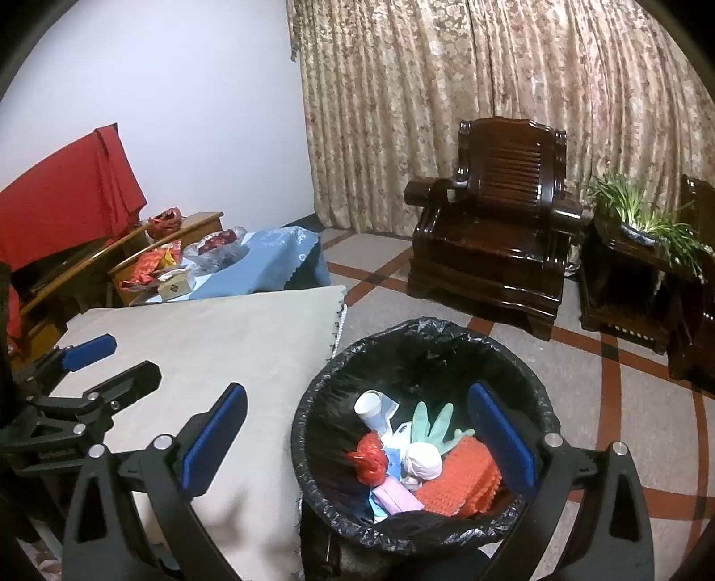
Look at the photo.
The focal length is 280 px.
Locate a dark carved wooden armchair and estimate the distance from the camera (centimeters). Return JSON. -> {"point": [491, 214], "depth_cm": 150}
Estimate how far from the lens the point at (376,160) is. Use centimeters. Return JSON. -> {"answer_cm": 210}
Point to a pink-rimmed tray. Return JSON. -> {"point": null}
